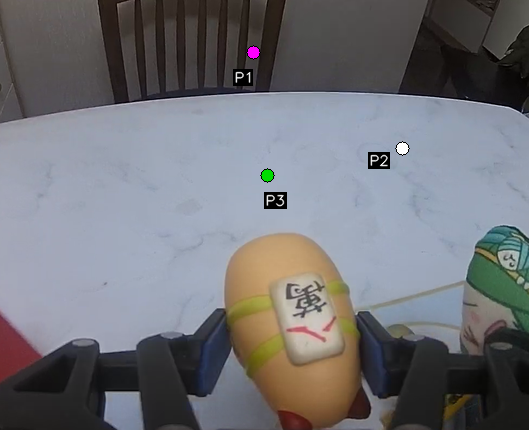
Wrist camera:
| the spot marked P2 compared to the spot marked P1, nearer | the spot marked P2 |
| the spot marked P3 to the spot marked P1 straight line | 73.5 cm |
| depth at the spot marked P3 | 39.6 cm |
